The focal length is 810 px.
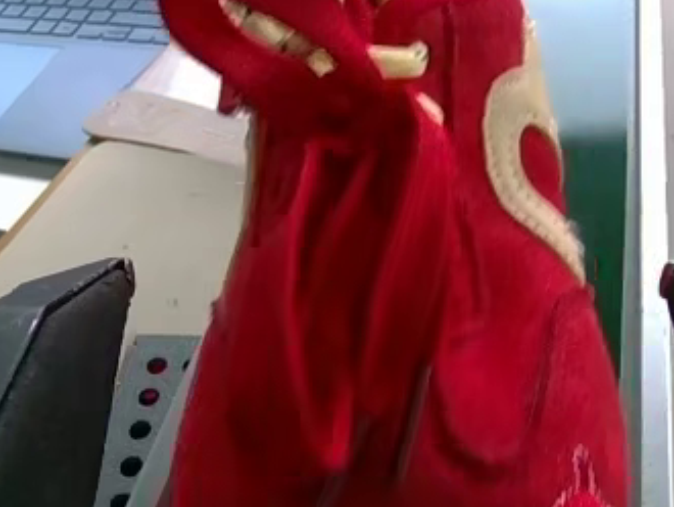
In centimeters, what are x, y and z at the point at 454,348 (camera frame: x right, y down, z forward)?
(1.2, 1.0, 8.5)

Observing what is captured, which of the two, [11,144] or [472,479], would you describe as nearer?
[472,479]

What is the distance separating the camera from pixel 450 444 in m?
0.083

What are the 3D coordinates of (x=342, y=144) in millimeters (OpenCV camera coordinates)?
(0, -12, 86)

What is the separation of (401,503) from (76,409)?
3.5 cm

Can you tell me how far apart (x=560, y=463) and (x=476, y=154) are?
0.119 feet

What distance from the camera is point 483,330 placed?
87 millimetres

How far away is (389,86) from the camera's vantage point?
0.086 m

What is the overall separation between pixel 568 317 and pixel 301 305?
0.105ft

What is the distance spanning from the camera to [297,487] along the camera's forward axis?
82 mm

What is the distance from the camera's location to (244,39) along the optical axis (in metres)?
0.084

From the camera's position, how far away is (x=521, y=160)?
99 mm

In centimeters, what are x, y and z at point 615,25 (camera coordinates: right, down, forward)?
(7.4, -6.1, 21.4)

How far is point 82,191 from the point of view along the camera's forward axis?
30.7 centimetres

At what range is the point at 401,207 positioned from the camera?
0.083 meters

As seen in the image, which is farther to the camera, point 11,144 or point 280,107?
point 11,144

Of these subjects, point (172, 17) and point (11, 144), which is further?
point (11, 144)

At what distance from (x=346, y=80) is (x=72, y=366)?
41 millimetres

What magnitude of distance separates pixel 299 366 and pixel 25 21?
0.572m

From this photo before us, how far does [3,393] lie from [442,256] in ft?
0.144

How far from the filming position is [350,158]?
0.086 m
